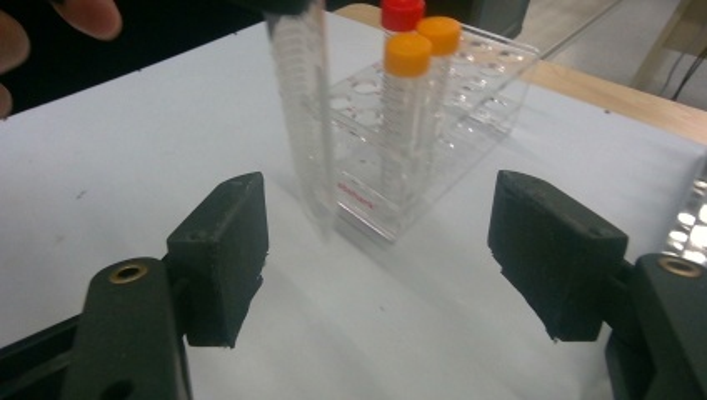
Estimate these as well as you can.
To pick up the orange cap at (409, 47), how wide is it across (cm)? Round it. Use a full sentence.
In reality, the orange cap at (409, 47) is 2 centimeters wide.
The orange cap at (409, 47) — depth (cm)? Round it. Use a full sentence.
From the lens, the orange cap at (409, 47) is about 15 centimeters away.
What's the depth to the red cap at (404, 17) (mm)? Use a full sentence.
The red cap at (404, 17) has a depth from the camera of 172 millimeters.
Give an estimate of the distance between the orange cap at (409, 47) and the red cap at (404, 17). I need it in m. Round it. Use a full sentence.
The estimated distance from the red cap at (404, 17) to the orange cap at (409, 47) is 0.03 meters.
